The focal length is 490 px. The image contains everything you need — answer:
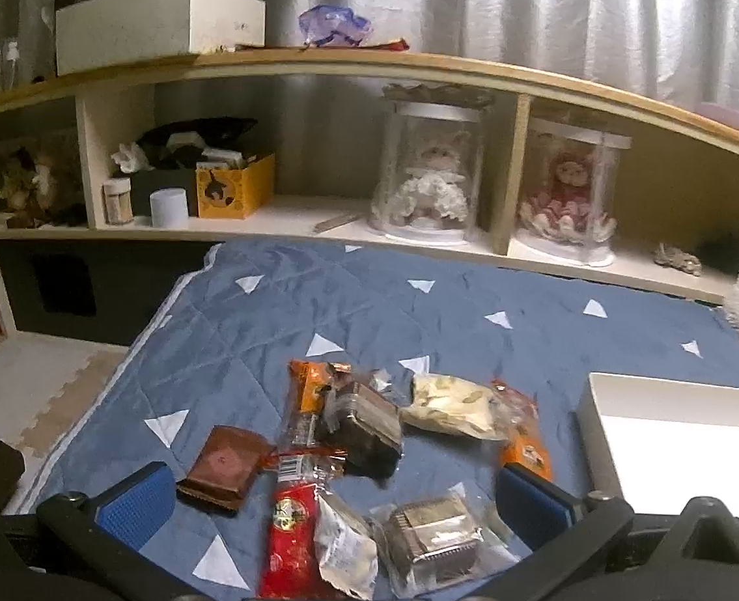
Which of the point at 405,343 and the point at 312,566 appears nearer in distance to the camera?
the point at 312,566

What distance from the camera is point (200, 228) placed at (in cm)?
78.0

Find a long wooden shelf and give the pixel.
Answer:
(337, 68)

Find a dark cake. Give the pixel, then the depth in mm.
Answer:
[363,429], 360 mm

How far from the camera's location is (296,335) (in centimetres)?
51.6

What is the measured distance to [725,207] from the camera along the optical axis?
867mm

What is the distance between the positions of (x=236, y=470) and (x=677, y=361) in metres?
0.550

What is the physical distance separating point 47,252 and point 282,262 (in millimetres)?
579

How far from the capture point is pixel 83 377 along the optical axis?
0.808 m

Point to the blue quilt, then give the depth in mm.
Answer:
[272,321], 534 mm

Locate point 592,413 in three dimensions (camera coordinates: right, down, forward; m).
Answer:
(0.211, 0.100, 0.413)

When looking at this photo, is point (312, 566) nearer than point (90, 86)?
Yes

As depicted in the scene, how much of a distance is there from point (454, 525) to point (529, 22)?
3.035ft

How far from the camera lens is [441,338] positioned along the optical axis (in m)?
0.539

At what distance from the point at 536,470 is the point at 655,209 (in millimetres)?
796

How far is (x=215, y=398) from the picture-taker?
41.6cm

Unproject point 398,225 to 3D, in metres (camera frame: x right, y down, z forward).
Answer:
(0.046, -0.119, 0.765)

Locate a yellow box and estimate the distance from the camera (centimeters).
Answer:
[233, 188], 79.4 centimeters

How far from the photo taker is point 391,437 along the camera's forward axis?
0.374 metres

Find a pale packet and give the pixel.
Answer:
(451, 413)

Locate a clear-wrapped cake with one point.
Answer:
[435,536]

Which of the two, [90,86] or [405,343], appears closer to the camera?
[405,343]

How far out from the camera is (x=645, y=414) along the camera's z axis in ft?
1.491
